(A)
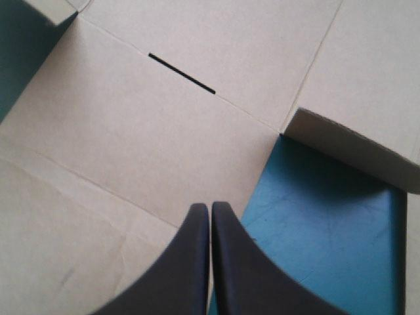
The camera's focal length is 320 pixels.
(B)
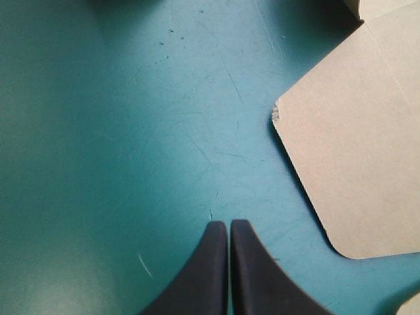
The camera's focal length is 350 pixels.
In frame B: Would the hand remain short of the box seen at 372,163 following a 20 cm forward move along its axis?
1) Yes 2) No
2) No

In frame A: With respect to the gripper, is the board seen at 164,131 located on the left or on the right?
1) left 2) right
1) left

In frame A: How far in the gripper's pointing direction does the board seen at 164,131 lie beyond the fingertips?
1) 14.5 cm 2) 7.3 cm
1) 14.5 cm

